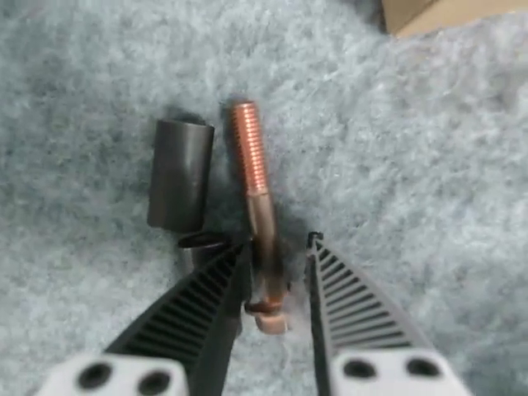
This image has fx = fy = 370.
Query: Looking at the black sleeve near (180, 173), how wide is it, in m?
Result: Close to 0.017 m.
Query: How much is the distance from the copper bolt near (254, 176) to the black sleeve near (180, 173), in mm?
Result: Around 23 mm, point to point.
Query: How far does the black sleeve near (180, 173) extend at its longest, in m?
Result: Somewhere around 0.034 m.
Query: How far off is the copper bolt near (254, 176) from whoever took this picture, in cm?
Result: The copper bolt near (254, 176) sits about 11.9 cm away.
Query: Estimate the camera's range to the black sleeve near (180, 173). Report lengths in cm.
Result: The camera is 11.4 cm from the black sleeve near (180, 173).
